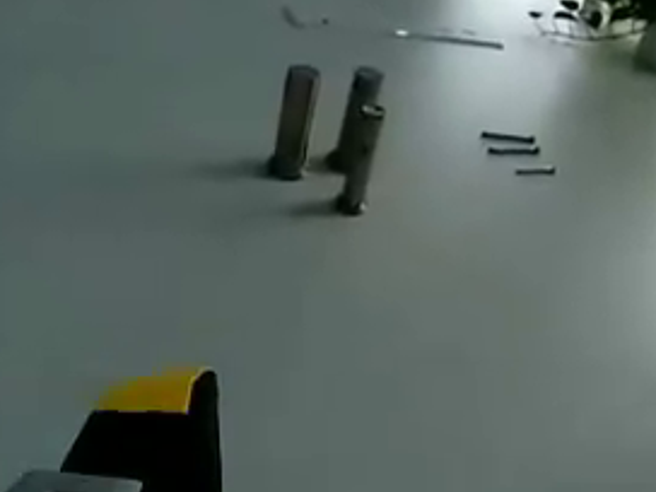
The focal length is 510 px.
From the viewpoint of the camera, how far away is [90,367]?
18.8 cm

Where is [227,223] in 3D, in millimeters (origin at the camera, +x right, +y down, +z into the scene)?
(-53, -10, 266)

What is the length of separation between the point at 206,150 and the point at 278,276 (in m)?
0.108

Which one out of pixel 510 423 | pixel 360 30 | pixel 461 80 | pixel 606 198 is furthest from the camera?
pixel 360 30

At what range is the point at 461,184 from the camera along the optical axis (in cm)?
33.3

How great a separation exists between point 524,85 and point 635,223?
24.2cm

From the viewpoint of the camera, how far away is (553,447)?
0.190m

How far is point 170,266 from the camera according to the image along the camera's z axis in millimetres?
237

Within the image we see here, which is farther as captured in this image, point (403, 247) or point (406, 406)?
point (403, 247)

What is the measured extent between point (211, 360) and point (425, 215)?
15.9 cm

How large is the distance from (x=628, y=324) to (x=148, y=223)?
264 mm

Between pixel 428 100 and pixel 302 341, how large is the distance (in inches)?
11.14

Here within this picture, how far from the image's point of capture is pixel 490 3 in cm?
81.8

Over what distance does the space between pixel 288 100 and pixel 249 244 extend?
8.2 centimetres

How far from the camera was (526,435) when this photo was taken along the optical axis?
0.195 m

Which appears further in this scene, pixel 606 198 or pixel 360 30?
pixel 360 30

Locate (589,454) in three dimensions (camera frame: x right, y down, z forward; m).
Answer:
(0.103, 0.095, 0.187)

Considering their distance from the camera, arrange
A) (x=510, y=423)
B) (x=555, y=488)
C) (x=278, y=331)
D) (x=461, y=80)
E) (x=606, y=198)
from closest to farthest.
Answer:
(x=555, y=488) → (x=510, y=423) → (x=278, y=331) → (x=606, y=198) → (x=461, y=80)

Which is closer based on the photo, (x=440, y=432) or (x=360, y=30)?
(x=440, y=432)

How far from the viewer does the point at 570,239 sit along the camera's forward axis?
305 millimetres

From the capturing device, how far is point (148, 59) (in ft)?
1.268

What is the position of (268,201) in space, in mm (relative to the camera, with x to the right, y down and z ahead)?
(-33, -24, 285)

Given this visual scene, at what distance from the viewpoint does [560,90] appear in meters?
0.529
